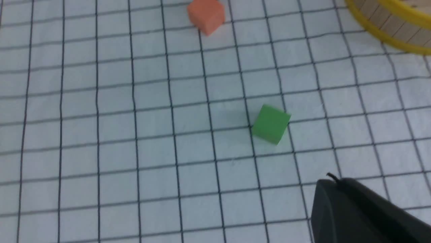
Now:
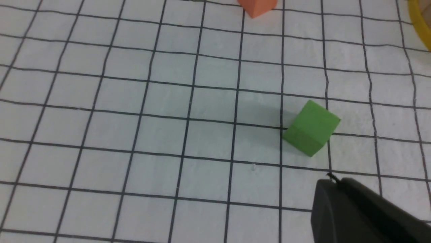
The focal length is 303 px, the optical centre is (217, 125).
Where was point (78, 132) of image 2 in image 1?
[93, 163]
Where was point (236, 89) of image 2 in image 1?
[207, 101]
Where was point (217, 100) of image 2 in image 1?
[194, 114]
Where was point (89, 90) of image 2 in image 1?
[91, 128]
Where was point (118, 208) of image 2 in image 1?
[138, 213]
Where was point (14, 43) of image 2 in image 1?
[21, 101]
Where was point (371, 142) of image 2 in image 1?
[324, 123]
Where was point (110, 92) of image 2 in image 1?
[108, 126]
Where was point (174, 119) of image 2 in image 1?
[163, 138]
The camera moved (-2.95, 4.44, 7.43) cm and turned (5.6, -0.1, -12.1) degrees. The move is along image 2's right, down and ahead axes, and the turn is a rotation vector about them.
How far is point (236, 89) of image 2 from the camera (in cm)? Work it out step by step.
Match in image 1: (207, 101)
Lens distortion: small
Corrected for the turn = (207, 101) rotated by (-5.6, 0.1, 12.1) degrees = (210, 129)
Shift in y = 129 − 89 = 40 px
Pixels from centre = 129 − 125 = 4 px
Depth = (focal length × move down − pixels from centre × move ahead) / shift = (303 × 4.44 − 4 × 7.43) / 40 = (1345.32 − 29.72) / 40 = 1315.6 / 40 = 32.9 cm
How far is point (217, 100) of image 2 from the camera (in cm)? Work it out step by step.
Match in image 1: (194, 114)
Lens distortion: small
Corrected for the turn = (194, 114) rotated by (-5.6, 0.1, 12.1) degrees = (194, 139)
Shift in y = 139 − 100 = 39 px
Pixels from centre = 139 − 125 = 14 px
Depth = (focal length × move down − pixels from centre × move ahead) / shift = (303 × 4.44 − 14 × 7.43) / 39 = (1345.32 − 104.02) / 39 = 1241.3 / 39 = 31.8 cm
